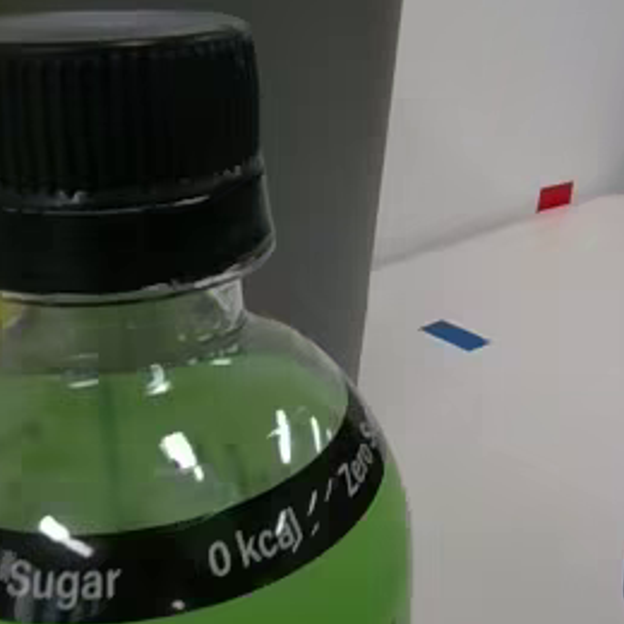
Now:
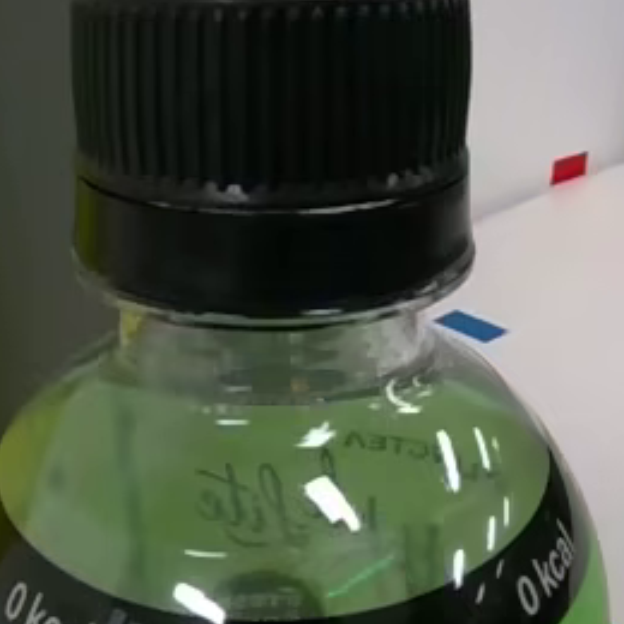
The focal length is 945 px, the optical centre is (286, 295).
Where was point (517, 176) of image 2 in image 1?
[504, 201]
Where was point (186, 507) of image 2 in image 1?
moved
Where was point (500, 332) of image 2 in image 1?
[481, 343]
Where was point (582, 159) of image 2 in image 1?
[567, 188]
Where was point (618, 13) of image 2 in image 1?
[608, 50]
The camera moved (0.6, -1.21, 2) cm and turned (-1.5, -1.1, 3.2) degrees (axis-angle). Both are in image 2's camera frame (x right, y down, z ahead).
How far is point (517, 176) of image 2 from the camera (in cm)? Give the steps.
In image 1: (504, 201)
Lens distortion: small
Without the rotation = (504, 201) rotated by (1.5, 1.1, -3.2) degrees = (518, 163)
Shift in y = 163 - 176 = -13 px
Pixels from centre = 163 - 295 = -132 px
Depth = (focal length * move down - pixels from centre * move ahead) / shift = (945 * (-1.21) - (-132) * 2) / (-13) = (-1143.45 - (-264)) / (-13) = -879.45 / (-13) = 67.7 cm
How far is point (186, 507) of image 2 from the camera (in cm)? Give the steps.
In image 1: it moved, so can't triangulate
Depth ~ 9.1 cm
